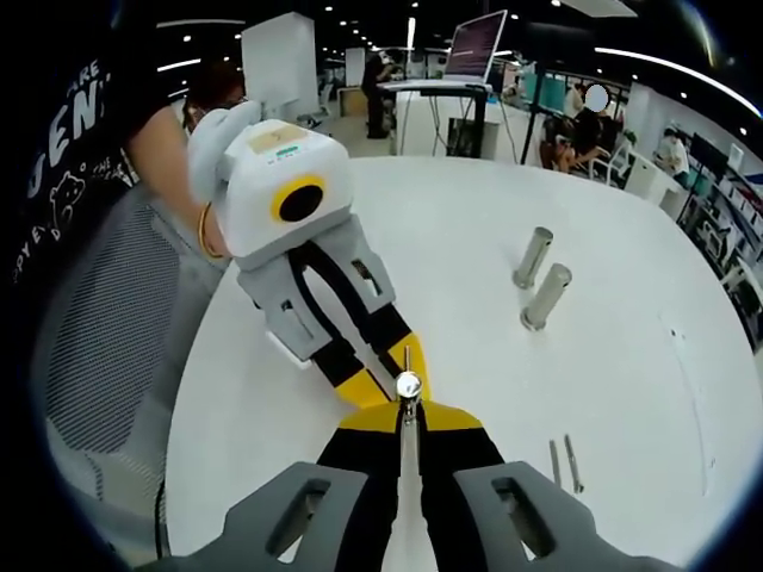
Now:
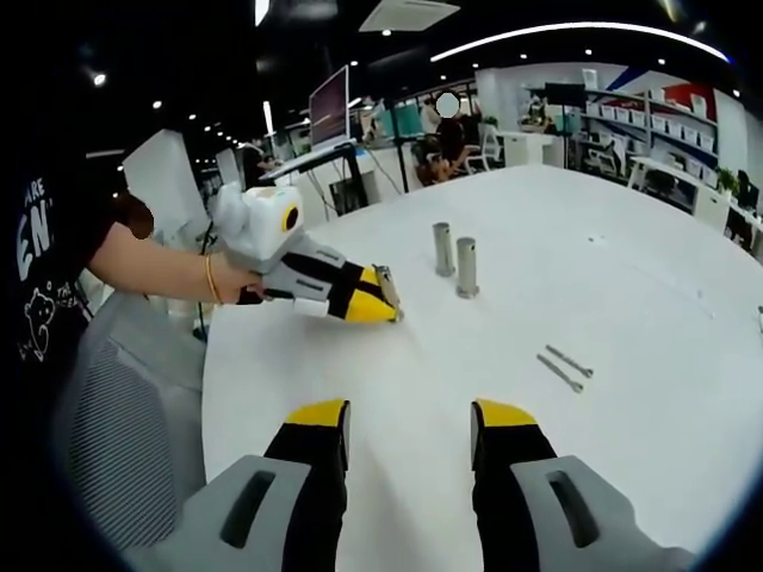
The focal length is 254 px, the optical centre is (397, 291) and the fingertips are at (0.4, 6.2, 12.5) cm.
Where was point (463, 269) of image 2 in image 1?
[542, 297]
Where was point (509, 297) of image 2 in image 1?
[569, 354]
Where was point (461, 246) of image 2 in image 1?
[555, 272]
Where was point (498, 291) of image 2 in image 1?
[561, 340]
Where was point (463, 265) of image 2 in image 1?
[545, 292]
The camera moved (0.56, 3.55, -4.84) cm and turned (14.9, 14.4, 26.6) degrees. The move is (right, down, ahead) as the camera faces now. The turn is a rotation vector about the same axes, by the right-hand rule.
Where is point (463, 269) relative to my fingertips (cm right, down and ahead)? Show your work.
Same point in image 1: (542, 297)
Lens distortion: too large to triangulate
Depth by eye ≈ 25.4 cm
Right of the camera = (x − centre x) × depth ÷ focal length = (463 − 397) × 25.4 ÷ 254 = 6.6 cm
Down from the camera = (y − centre y) × depth ÷ focal length = (269 − 291) × 25.4 ÷ 254 = -2.2 cm
From the fingertips = (right, down, depth) − fingertips = (6.6, -2.2, 25.4) − (0.4, 6.2, 12.5) = (6.2, -8.4, 12.9) cm
Would closing now pinch that exact spot? no
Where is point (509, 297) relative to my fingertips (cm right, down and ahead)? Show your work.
Same point in image 1: (569, 354)
Lens distortion: too large to triangulate
Depth by eye ≈ 25.7 cm
Right of the camera ≈ 12.2 cm
Down from the camera ≈ 0.7 cm
From the fingertips = (right, down, depth) − fingertips = (12.2, 0.7, 25.7) − (0.4, 6.2, 12.5) = (11.8, -5.5, 13.2) cm
Would closing now pinch that exact spot? no
